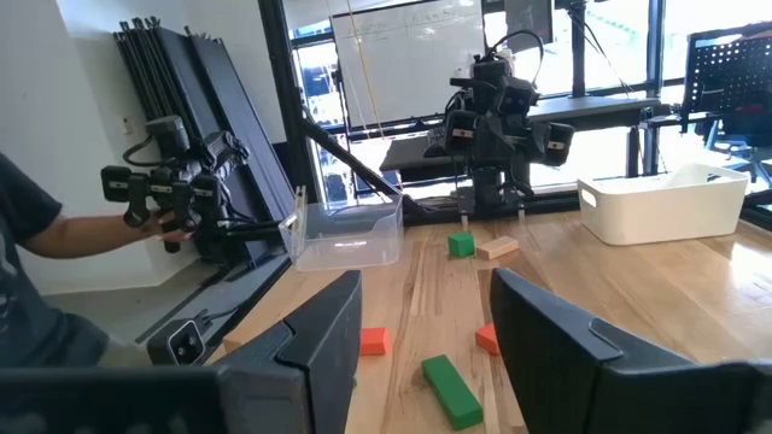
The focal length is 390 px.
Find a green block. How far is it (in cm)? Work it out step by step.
Location: (460, 403)
Opposite edges: (438, 399), (465, 384)
Size in pixels = sqrt((465 - 438)**2 + (399 - 384)**2) = 31 px
Actual size ~ 2.6 cm
Depth = focal length * actual size / size in pixels = 390 * 2.6 / 31 = 32.7 cm
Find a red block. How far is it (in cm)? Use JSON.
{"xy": [486, 339], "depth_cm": 39.4}
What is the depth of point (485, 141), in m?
0.565
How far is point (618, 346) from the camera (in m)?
0.064
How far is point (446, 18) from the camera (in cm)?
299.9
